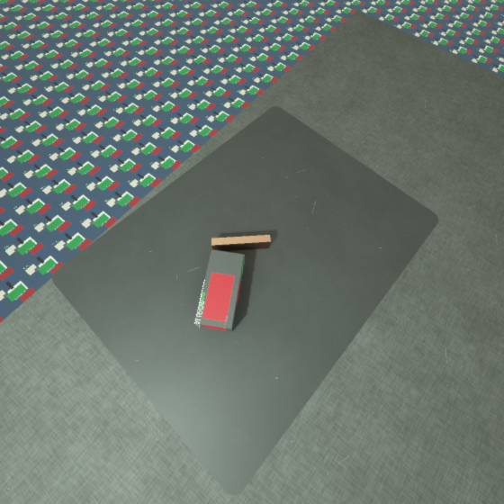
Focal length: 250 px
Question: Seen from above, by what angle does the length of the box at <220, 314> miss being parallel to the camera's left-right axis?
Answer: 82°.

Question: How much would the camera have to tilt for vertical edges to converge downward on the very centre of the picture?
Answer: 22°.

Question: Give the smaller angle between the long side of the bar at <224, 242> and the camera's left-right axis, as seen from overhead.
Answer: 5°.

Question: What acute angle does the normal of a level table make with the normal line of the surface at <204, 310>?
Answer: 0°.

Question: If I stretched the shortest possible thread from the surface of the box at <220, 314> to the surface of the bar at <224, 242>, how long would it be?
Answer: 10 mm.

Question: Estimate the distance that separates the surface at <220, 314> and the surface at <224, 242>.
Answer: 88 mm.

